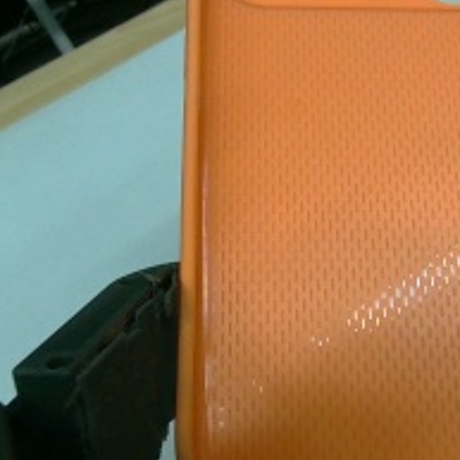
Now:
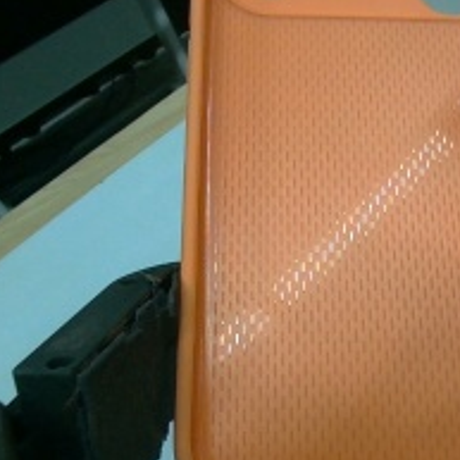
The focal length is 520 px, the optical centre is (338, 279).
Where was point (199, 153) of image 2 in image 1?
moved
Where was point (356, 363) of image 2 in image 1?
moved
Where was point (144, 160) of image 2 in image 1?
out of view
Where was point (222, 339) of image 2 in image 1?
moved
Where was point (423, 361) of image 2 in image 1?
moved
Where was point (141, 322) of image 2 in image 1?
on the gripper
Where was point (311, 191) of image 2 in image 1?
moved
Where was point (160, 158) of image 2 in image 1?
out of view
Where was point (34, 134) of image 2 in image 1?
out of view
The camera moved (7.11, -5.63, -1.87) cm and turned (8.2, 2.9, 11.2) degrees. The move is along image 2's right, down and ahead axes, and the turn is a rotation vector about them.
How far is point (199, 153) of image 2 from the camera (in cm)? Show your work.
Same point in image 1: it moved, so can't triangulate
Depth by eye ~ 9.6 cm
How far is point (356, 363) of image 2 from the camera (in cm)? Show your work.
Same point in image 1: it moved, so can't triangulate
Depth by eye ~ 9.2 cm
